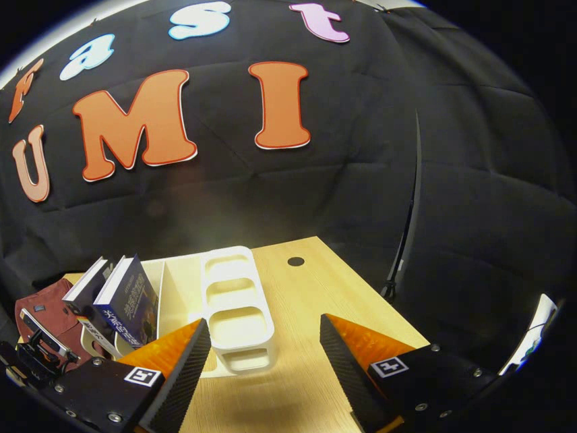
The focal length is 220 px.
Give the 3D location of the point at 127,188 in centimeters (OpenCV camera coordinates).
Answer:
(-44.8, -9.8, 48.3)

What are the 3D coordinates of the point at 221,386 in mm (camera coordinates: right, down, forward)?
(-103, 343, 258)

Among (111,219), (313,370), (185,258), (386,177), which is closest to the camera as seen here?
(313,370)

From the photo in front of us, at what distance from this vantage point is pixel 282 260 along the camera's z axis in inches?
27.91

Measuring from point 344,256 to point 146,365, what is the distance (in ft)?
2.846

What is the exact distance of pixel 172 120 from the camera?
1.469 feet

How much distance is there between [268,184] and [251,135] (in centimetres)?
17.5

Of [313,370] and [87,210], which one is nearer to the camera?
[313,370]

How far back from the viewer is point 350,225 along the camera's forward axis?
812 mm

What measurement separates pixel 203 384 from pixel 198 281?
257 mm

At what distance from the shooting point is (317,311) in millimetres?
470

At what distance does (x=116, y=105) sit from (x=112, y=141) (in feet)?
0.386

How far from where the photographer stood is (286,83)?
1.651ft

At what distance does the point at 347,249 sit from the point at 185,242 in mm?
617

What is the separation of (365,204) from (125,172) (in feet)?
2.626

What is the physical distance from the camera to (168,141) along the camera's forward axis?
46.9 cm

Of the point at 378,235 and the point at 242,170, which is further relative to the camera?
the point at 378,235

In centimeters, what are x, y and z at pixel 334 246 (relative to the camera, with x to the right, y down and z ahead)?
(18.9, 13.4, 85.4)

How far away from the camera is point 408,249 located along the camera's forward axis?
33.40 inches

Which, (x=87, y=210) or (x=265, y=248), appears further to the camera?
(x=265, y=248)

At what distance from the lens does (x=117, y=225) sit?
1.714 feet

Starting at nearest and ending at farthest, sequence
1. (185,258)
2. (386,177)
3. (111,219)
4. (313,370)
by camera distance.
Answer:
(313,370) < (185,258) < (111,219) < (386,177)

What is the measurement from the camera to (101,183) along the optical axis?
440 mm
